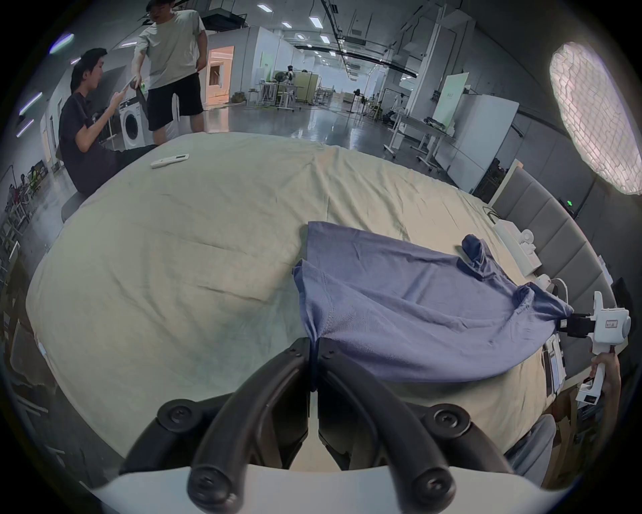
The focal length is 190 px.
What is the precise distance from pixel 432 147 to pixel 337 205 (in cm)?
380.2

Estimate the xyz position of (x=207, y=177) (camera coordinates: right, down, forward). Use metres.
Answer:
(-0.327, -0.230, 0.453)

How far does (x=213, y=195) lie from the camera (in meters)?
0.403

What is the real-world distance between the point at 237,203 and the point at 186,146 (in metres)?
0.598

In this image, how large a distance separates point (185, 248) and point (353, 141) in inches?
134.16

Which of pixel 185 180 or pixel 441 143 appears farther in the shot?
pixel 441 143

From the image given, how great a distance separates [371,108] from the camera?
504.3 cm

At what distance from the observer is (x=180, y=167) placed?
19.01 inches

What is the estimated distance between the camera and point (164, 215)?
1.090 feet

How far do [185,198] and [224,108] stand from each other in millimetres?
6028

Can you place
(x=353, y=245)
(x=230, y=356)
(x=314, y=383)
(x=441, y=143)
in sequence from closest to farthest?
(x=314, y=383)
(x=230, y=356)
(x=353, y=245)
(x=441, y=143)

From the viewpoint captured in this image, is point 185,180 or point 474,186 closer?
point 185,180

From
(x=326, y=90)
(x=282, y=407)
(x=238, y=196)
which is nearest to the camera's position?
(x=282, y=407)

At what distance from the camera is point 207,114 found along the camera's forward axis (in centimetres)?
339.5

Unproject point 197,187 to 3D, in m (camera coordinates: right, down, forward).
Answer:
(-0.330, -0.189, 0.417)

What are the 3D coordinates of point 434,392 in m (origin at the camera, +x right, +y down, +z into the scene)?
(0.174, 0.206, 0.208)

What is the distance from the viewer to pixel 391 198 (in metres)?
0.554

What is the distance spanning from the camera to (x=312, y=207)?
17.06 inches

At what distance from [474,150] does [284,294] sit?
3.570m

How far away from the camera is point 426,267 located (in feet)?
1.198

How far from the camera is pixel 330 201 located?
1.530 ft

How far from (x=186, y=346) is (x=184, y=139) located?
1020 millimetres

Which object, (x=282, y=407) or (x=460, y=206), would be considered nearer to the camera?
(x=282, y=407)
